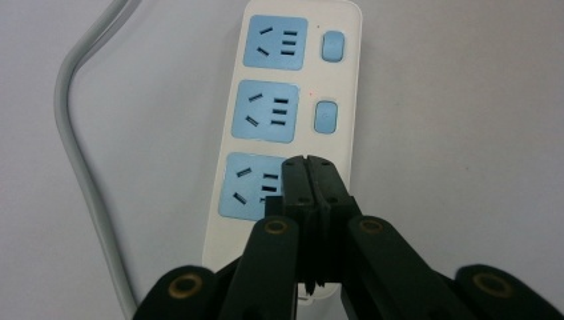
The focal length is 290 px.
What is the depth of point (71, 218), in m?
0.184
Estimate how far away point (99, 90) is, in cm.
20.2
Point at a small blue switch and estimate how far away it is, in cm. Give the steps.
Position in the image: (326, 110)
Edges: (324, 132), (327, 102)
Size in pixels = sqrt((327 - 324)^2 + (132 - 102)^2) = 30 px
Real size: about 1.7 cm
Distance from the camera = focal length * real size / size in pixels = 290 * 1.7 / 30 = 16.4 cm
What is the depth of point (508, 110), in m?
0.180
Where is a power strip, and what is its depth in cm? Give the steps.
Position in the image: (293, 95)
Edges: (225, 126), (351, 148)
Size in pixels = sqrt((351 - 225)^2 + (148 - 126)^2) = 128 px
Real size: about 6.9 cm
Distance from the camera = focal length * real size / size in pixels = 290 * 6.9 / 128 = 15.6 cm
